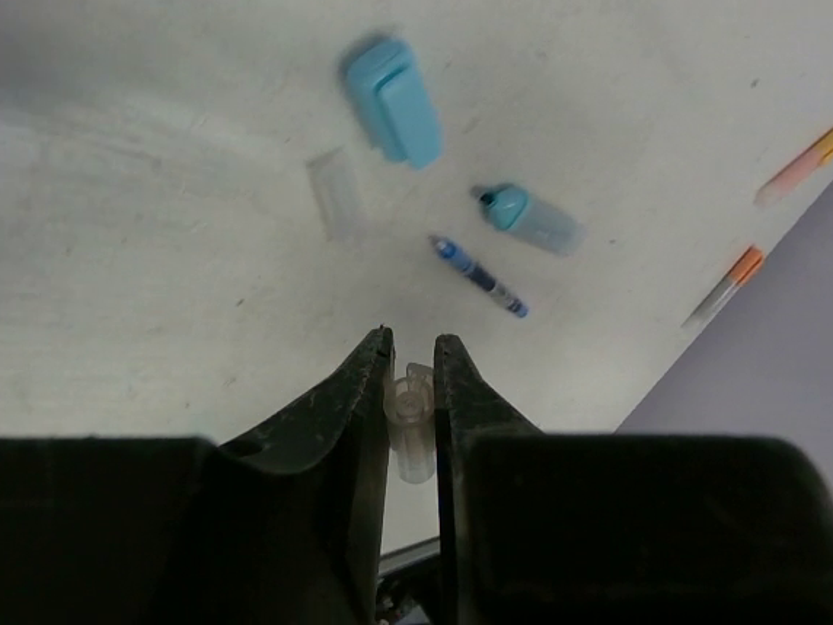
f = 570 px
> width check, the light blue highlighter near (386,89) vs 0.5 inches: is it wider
yes
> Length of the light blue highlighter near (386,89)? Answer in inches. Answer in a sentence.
The estimated length of the light blue highlighter near (386,89) is 1.8 inches.
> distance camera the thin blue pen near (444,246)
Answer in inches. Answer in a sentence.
Seen from the camera, the thin blue pen near (444,246) lies at a depth of 10.7 inches.
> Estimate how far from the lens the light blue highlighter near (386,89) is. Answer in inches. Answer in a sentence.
The distance between the lens and the light blue highlighter near (386,89) is 7.2 inches.
